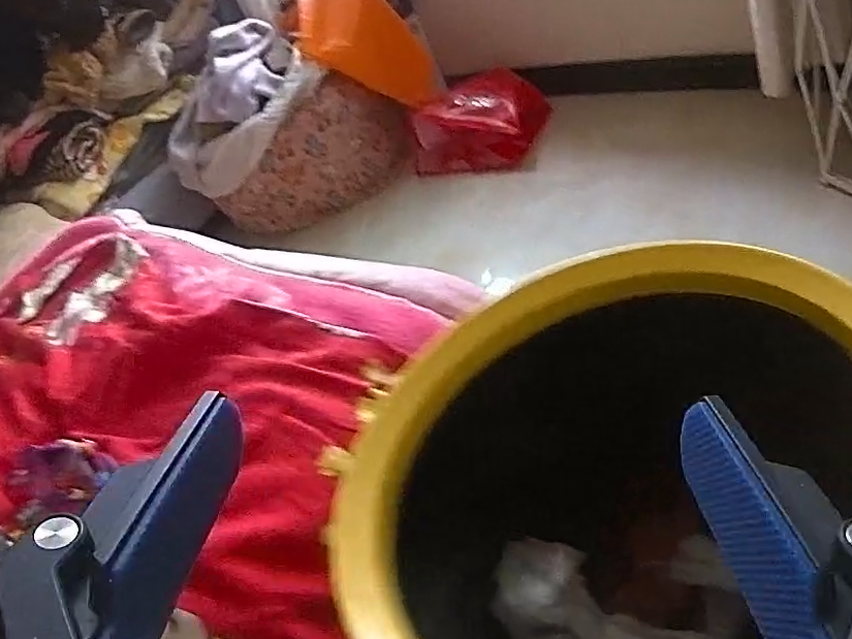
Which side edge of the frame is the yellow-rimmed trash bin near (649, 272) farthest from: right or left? left
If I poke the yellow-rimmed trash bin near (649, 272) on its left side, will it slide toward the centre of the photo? no
